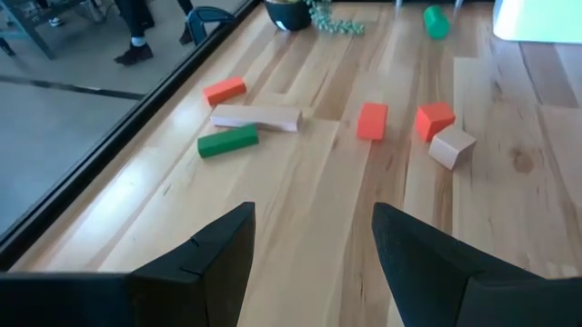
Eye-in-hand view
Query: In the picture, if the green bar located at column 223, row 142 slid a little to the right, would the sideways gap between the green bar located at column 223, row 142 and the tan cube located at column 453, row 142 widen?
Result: no
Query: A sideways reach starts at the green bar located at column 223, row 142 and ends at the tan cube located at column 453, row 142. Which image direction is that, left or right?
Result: right
